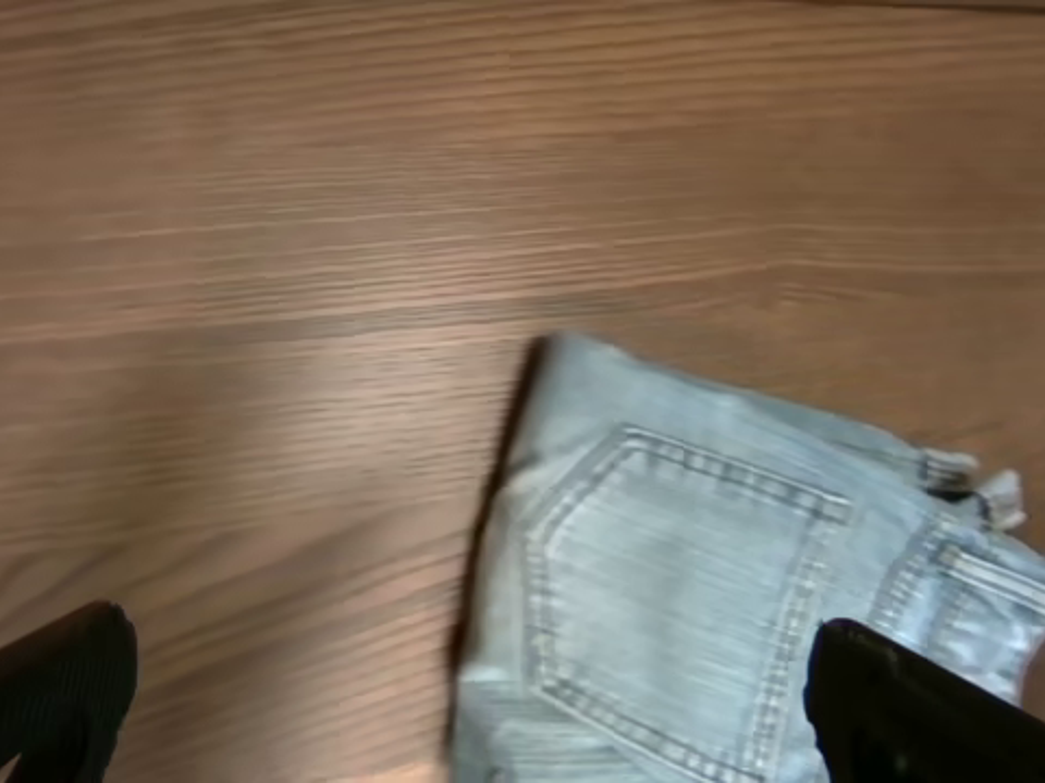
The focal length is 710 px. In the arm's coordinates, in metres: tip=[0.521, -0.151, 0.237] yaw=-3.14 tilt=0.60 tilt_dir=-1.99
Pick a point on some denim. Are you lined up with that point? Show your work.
Denim: at (719, 518)
Spot straight below the gripper: (332, 508)
Offset right in the image ≈ 0.167 m
Offset up in the image ≈ -0.001 m
Image right, in the arm's axes = (cos(yaw), sin(yaw)) = (cos(-3.14), sin(-3.14)) = (-1.000, -0.002)
Image up, in the arm's axes = (-sin(yaw), cos(yaw)) = (0.002, -1.000)
Move = offset right × image right + offset up × image up = 0.167 × (-1.000, -0.002) + (-0.001) × (0.002, -1.000) = (-0.167, 0.001) m
Target = tip + move = (0.521, -0.151) + (-0.167, 0.001) = (0.354, -0.150) m
Distance to move = √((-0.167)² + 0.001²) = 0.167 m
Lined up (within 0.02 m)? 0.167 ≥ 0.02, so no
